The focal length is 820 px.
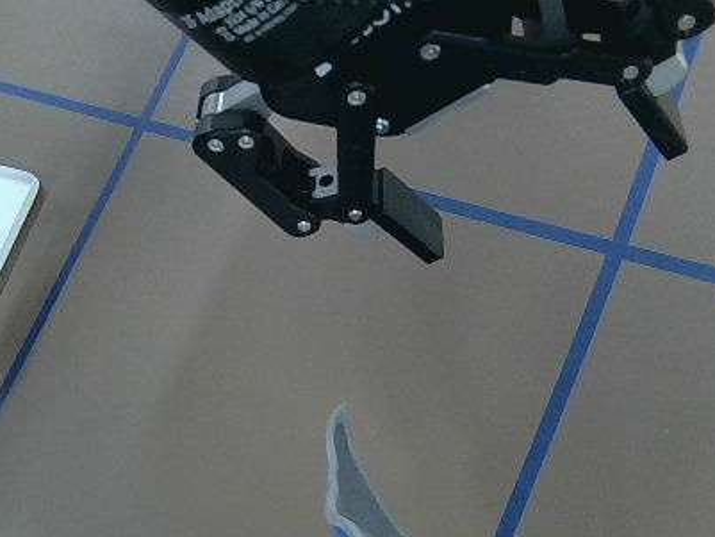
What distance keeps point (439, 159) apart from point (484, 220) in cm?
6.0

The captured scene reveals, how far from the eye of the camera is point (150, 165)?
67.9 centimetres

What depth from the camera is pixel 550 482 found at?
0.492 meters

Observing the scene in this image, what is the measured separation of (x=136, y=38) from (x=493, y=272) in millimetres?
400

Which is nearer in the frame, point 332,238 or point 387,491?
point 387,491

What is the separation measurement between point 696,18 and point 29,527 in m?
0.558

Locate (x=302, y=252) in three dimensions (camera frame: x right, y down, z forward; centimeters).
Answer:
(-4.1, -1.2, 60.3)

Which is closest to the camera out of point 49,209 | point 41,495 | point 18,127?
point 41,495

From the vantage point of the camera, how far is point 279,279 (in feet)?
1.972

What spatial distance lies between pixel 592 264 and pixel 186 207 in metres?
0.312

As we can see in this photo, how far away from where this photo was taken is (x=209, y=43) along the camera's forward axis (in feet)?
0.697

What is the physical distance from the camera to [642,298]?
516 millimetres

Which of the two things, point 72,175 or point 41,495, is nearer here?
point 41,495

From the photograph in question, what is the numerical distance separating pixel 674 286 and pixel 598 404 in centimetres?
8.7

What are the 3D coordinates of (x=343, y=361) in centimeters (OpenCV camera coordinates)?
(-1.0, 6.3, 56.1)

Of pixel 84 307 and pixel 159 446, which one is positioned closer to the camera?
pixel 159 446

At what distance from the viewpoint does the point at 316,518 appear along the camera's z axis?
0.526 m

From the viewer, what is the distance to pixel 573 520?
0.480 metres

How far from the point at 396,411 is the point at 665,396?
16.3cm

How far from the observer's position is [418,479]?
0.516 metres

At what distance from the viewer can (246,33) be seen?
20.7cm

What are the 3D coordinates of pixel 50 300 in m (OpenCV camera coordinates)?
(-0.250, 0.026, 0.661)

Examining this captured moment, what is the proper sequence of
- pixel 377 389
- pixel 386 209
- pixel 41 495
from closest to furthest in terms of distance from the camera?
pixel 386 209 → pixel 377 389 → pixel 41 495
